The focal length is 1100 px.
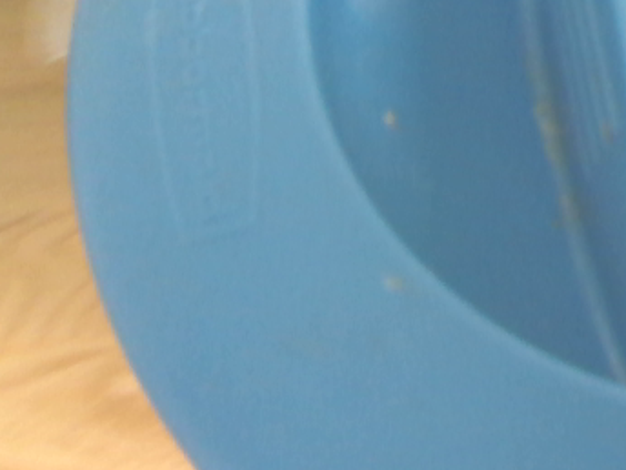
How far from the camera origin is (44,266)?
416 mm

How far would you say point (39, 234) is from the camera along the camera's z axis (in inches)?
16.53

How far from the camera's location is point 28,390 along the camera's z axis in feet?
1.321

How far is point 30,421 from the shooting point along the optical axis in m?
0.399

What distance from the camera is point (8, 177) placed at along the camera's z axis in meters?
0.428

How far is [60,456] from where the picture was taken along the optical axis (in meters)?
0.395

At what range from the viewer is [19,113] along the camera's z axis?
1.428 ft

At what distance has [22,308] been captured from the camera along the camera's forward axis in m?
0.412
